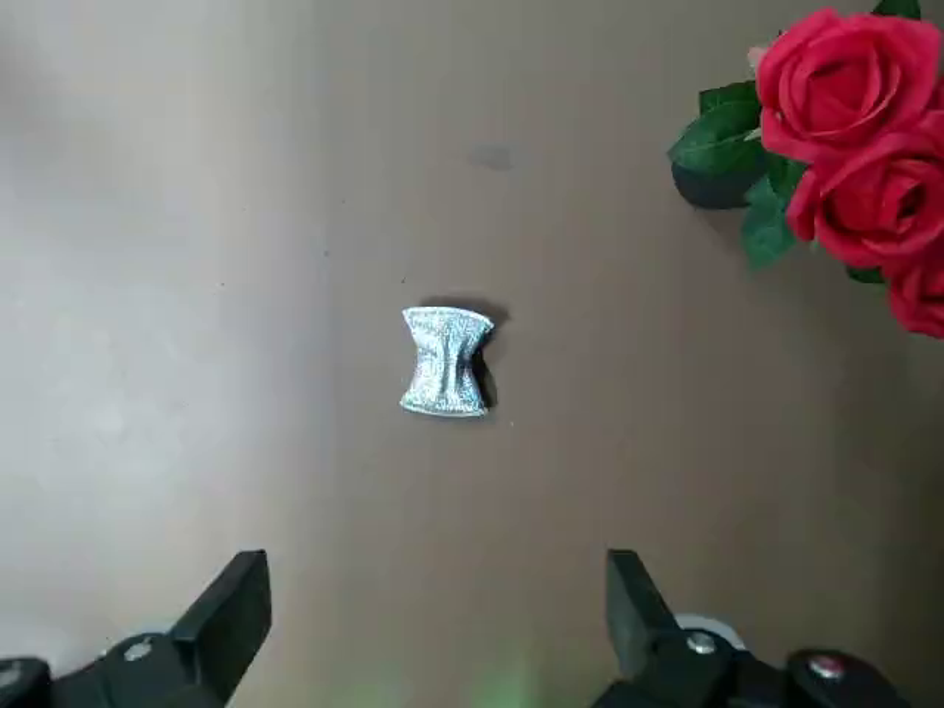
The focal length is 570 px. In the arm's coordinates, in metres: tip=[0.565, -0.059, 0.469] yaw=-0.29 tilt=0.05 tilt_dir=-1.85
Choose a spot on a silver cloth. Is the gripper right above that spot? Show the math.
Silver cloth: pixel (446, 362)
Going straight down, the gripper lands at: (466, 338)
Offset right in the image ≈ -0.021 m
Offset up in the image ≈ -0.026 m
Image right, in the arm's axes = (cos(yaw), sin(yaw)) = (cos(-0.29), sin(-0.29)) = (0.958, -0.286)
Image up, in the arm's axes = (-sin(yaw), cos(yaw)) = (0.286, 0.958)
Move = offset right × image right + offset up × image up = -0.021 × (0.958, -0.286) + (-0.026) × (0.286, 0.958) = (-0.028, -0.019) m
Target = tip + move = (0.565, -0.059) + (-0.028, -0.019) = (0.537, -0.078) m
Length of the move = √((-0.028)² + (-0.019)²) = 0.034 m
Lined up (within 0.02 m)? 0.034 ≥ 0.02, so no
